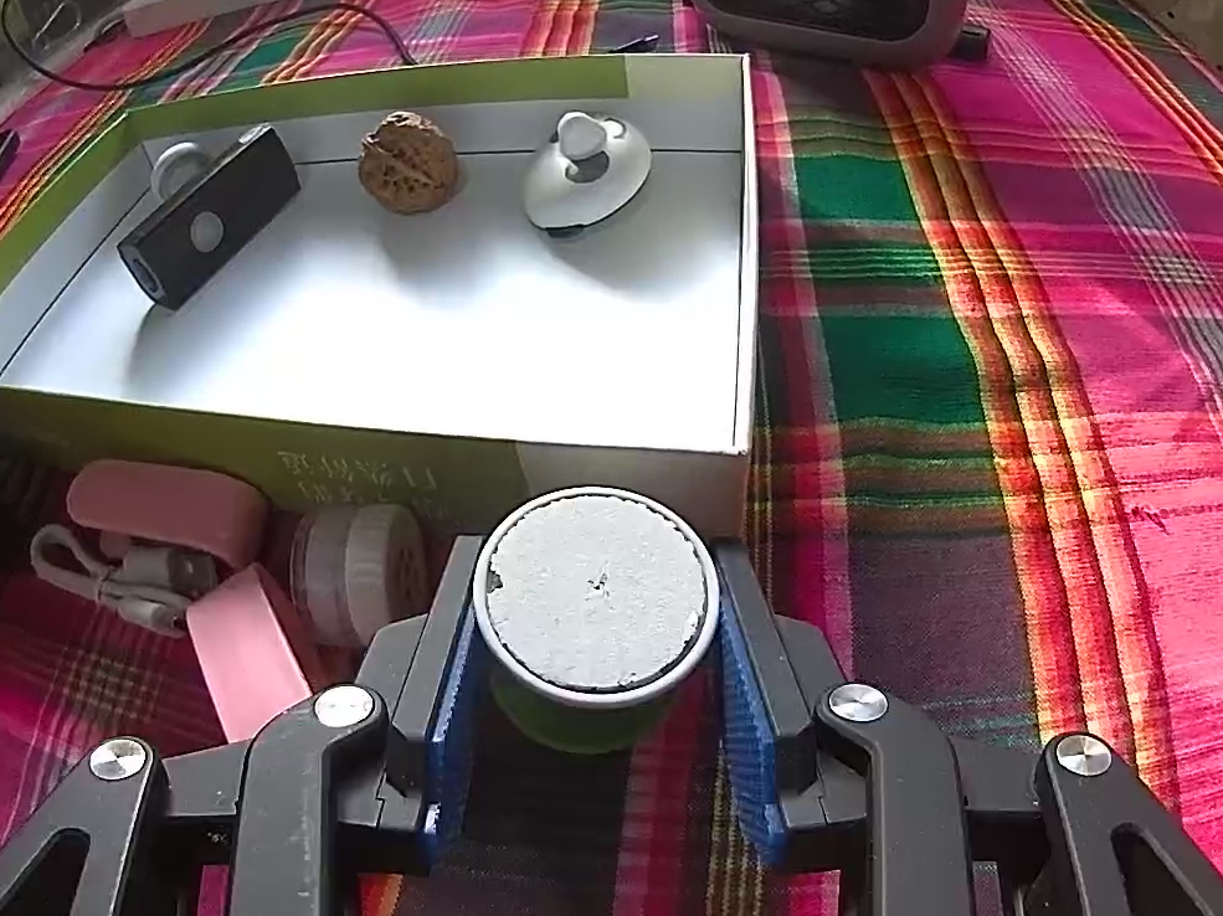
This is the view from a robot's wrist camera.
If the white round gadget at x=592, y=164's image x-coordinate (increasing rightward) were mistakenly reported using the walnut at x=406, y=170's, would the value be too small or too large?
too small
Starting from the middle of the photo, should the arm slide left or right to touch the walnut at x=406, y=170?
left
